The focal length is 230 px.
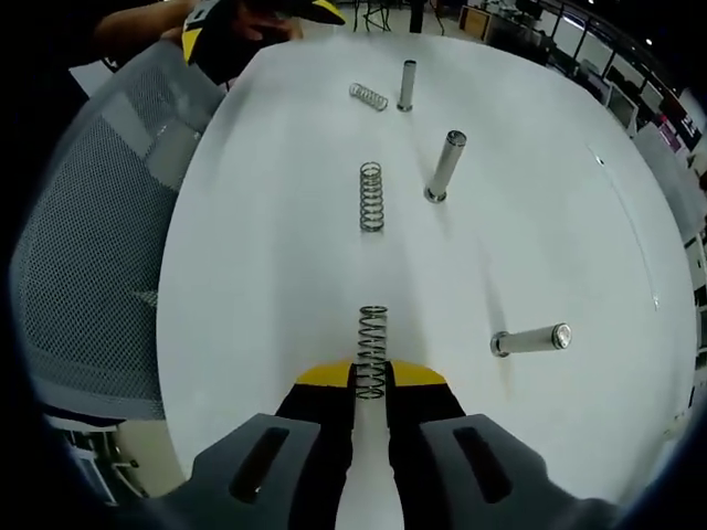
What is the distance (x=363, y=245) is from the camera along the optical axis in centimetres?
14.7

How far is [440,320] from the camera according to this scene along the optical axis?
12.8 centimetres

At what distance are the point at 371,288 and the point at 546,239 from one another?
0.489ft

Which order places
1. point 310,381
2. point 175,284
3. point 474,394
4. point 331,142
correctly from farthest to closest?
point 331,142, point 175,284, point 474,394, point 310,381

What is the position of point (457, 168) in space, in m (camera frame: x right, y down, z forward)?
(0.079, -0.077, 0.173)

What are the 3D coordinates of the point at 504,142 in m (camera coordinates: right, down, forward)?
(0.149, -0.124, 0.191)

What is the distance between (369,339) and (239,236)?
0.373 feet

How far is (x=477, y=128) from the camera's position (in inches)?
7.80

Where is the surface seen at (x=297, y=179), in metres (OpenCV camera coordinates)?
(-0.050, -0.063, 0.169)

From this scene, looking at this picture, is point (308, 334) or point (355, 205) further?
point (355, 205)

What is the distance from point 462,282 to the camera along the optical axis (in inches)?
5.38

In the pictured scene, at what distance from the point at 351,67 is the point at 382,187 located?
0.250 meters

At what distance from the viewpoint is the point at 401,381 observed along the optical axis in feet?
0.290

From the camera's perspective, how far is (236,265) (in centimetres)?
14.3

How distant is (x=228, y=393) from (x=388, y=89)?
0.330m

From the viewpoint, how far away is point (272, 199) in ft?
0.533

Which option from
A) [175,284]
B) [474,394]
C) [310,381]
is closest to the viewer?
[310,381]

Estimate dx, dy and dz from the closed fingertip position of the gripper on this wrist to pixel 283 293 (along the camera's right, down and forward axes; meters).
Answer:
(-0.052, -0.042, 0.010)

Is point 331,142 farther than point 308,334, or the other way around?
point 331,142

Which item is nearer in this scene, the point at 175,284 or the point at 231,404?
the point at 231,404

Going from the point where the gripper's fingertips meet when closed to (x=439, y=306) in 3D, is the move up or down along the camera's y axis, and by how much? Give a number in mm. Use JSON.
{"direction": "up", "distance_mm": 35}

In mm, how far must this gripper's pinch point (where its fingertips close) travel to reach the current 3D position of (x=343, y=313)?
36

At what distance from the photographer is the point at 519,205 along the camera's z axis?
6.28 inches

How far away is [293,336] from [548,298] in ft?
0.577

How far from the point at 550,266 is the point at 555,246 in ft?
0.071

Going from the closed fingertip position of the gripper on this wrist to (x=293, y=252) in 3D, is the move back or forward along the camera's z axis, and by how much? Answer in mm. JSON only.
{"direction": "forward", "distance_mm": 20}

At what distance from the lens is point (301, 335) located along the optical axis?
0.126m
